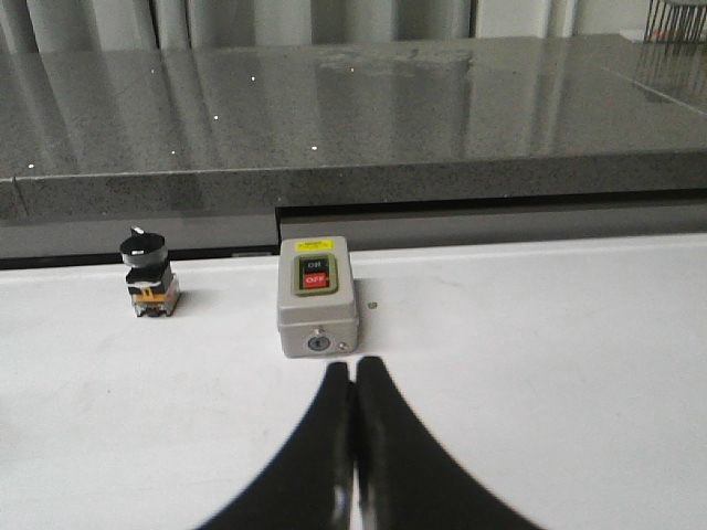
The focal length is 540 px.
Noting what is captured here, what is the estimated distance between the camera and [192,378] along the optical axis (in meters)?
0.401

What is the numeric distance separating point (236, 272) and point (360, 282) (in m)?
0.121

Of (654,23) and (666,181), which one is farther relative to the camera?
(654,23)

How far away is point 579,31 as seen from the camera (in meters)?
1.089

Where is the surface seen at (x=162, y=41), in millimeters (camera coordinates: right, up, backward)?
(-352, 397, -1033)

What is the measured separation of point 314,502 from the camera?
0.214 ft

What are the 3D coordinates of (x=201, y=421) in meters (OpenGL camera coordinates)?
(-0.099, -0.113, -0.367)

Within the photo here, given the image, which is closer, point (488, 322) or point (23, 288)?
point (488, 322)

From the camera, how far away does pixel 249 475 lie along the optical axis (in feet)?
1.085

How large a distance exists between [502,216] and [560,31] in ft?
2.317

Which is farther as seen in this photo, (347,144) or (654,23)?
(654,23)

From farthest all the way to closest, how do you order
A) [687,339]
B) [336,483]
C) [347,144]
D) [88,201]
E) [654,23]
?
1. [654,23]
2. [347,144]
3. [88,201]
4. [687,339]
5. [336,483]

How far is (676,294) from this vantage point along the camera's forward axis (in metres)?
0.475

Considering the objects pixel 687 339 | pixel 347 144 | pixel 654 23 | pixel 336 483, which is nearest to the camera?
pixel 336 483

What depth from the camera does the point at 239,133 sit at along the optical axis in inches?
23.07

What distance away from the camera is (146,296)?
0.451 metres

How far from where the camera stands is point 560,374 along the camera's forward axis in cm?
39.5

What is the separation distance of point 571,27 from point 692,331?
0.831 metres

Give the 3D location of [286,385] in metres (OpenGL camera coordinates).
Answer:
(-0.046, -0.096, -0.393)

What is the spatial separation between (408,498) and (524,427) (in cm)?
31.8

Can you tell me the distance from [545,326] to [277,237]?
0.269 m

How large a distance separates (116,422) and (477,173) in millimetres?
360

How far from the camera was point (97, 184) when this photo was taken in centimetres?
48.9
